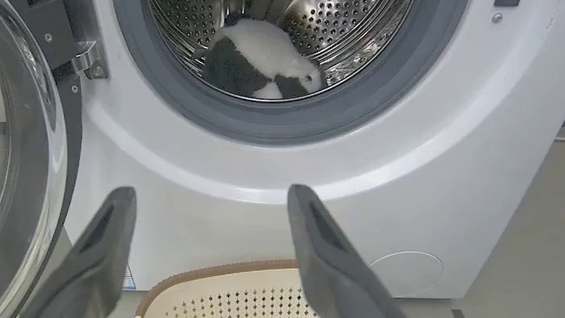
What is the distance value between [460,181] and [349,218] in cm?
13.9

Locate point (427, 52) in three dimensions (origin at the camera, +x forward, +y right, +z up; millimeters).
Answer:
(431, 146, 108)

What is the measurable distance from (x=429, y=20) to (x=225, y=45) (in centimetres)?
31.5

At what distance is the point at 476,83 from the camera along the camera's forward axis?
0.454m

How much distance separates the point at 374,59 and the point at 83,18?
1.065ft

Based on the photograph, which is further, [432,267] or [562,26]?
[432,267]

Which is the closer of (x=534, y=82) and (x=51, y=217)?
(x=51, y=217)

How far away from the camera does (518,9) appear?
409mm

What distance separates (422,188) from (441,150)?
2.26 inches

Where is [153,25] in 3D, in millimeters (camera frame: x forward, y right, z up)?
(397, -133, 139)

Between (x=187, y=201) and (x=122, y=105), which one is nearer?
(x=122, y=105)

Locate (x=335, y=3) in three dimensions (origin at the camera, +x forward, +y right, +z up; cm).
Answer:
(74.0, 9.3, 27.9)

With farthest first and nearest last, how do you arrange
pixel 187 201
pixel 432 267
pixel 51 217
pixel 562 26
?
pixel 432 267 → pixel 187 201 → pixel 562 26 → pixel 51 217

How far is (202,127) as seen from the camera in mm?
470

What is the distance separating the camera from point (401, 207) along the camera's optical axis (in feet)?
1.742

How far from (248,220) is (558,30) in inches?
15.25

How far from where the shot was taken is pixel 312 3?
75.1 centimetres

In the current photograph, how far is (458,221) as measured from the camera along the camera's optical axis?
552mm

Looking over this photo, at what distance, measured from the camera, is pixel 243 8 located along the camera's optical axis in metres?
0.754

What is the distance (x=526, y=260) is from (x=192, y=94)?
685 mm

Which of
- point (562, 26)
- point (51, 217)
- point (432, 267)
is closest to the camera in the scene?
point (51, 217)

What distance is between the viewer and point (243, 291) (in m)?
0.554

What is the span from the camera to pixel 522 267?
0.760 metres
